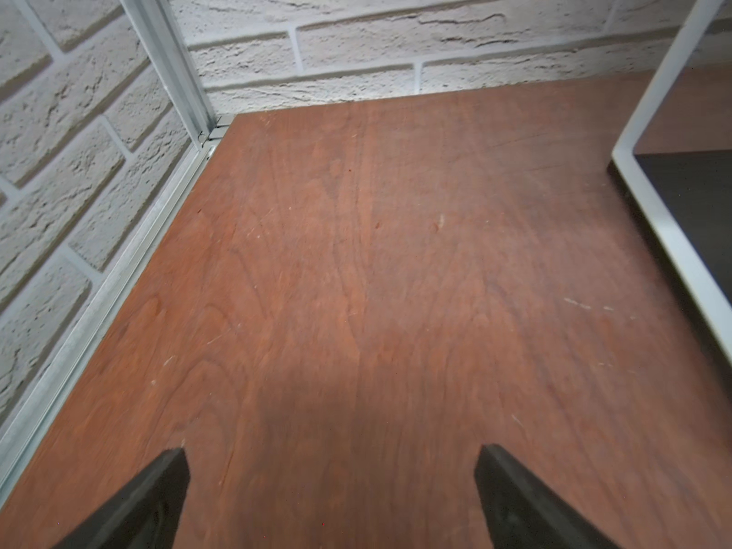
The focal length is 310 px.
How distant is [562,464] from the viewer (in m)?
0.157

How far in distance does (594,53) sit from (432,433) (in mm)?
421

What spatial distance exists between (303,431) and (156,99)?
381mm

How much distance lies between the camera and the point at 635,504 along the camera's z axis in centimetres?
14.7

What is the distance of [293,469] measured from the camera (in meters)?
0.158

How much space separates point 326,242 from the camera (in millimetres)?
254

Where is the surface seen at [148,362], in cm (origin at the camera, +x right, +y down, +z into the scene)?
(-15.8, 6.0, 20.6)

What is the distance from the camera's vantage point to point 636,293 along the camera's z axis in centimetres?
20.7

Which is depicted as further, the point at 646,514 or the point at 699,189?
the point at 699,189

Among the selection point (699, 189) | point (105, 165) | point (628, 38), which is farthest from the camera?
point (628, 38)

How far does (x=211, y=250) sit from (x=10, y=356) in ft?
0.537

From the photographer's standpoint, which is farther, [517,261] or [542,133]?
[542,133]

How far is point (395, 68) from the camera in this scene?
0.382 m

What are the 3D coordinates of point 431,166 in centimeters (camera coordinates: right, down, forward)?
(6.0, -9.6, 30.5)

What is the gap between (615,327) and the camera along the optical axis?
0.196 metres

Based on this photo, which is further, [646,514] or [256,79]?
[256,79]

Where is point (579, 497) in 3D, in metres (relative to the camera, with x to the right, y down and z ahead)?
(0.096, 0.095, 0.149)

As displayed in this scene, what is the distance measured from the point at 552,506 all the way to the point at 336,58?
0.428 metres

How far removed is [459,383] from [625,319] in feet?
0.347

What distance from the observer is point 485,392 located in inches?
6.99

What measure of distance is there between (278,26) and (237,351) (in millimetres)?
353

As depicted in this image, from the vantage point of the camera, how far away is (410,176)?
0.974 ft

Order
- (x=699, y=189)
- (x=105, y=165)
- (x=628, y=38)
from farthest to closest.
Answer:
(x=628, y=38) > (x=105, y=165) > (x=699, y=189)
